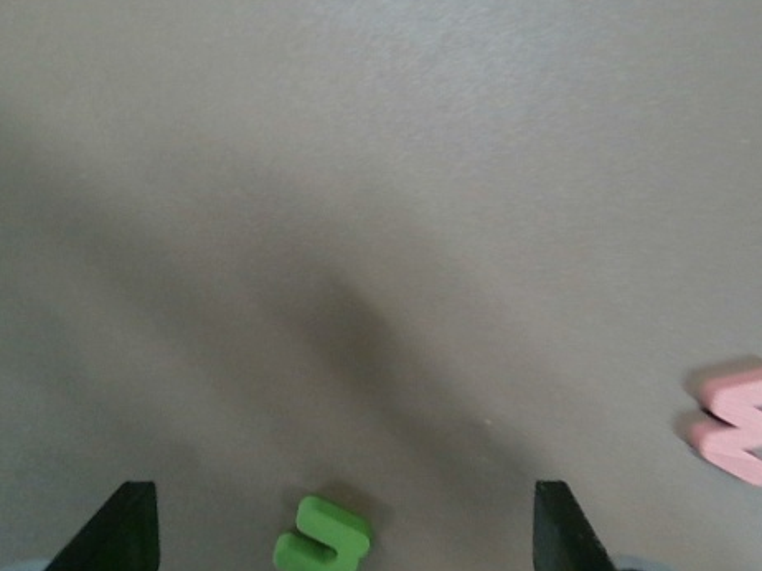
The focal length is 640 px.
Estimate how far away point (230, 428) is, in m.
0.192
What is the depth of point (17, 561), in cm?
19.8
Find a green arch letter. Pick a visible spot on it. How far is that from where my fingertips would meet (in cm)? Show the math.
Where the fingertips would meet: at (347, 494), depth ≈ 16.4 cm
Green arch letter: at (320, 542), depth ≈ 20.0 cm
Ahead = object depth - fingertip depth = 20.0 - 16.4 = 3.6 cm
Right of the fingertips ≈ -1.1 cm
Down from the fingertips ≈ 2.9 cm
Total distance = sqrt(ahead^2 + right^2 + down^2) = sqrt(3.6^2 + (-1.1)^2 + 2.9^2) = 4.8 cm
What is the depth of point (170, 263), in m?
0.183
